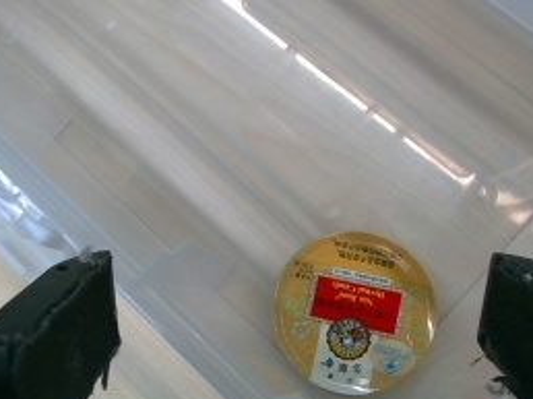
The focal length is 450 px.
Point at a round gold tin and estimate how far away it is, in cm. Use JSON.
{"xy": [358, 311], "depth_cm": 18.9}
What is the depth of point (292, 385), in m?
0.22
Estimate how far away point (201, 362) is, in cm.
22.1
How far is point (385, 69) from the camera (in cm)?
23.1
